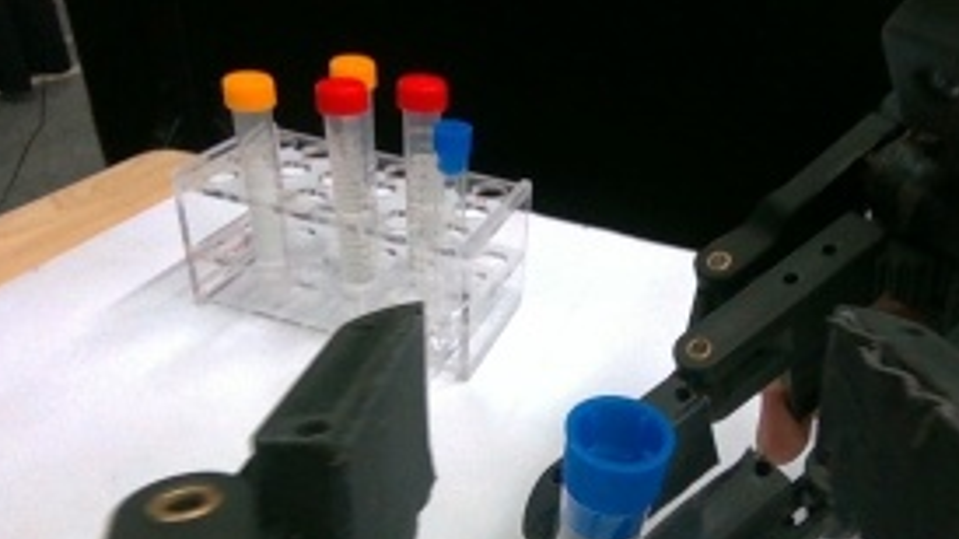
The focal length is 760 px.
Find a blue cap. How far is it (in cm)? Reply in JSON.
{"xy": [621, 432], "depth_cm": 12.1}
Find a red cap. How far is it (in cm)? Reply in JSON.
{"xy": [418, 85], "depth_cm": 33.3}
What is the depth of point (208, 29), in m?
1.23
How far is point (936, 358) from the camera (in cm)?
8.4
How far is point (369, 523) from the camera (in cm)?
8.0
